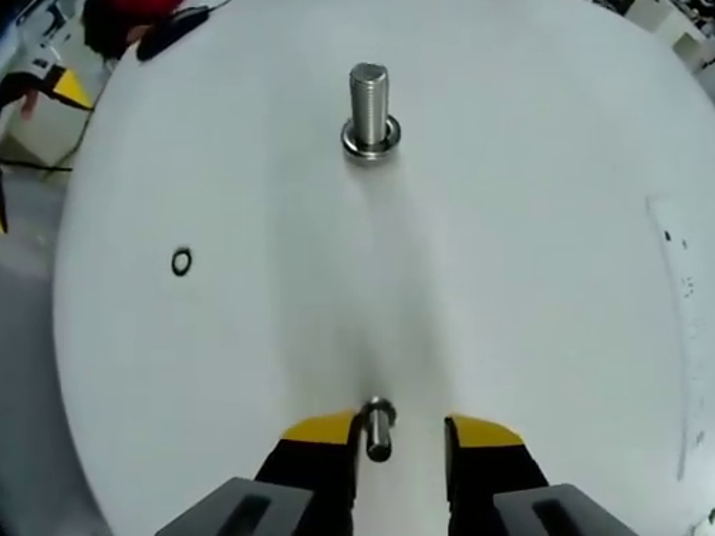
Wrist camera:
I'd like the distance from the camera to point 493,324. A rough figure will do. 16 cm
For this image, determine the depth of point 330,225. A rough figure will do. 18 cm
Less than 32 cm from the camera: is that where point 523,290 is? yes
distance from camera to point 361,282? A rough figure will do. 17 cm
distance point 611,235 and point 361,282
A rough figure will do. 19 cm
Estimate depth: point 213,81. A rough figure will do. 22 cm
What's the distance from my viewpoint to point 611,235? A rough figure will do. 17 cm
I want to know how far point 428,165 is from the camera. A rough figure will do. 18 cm
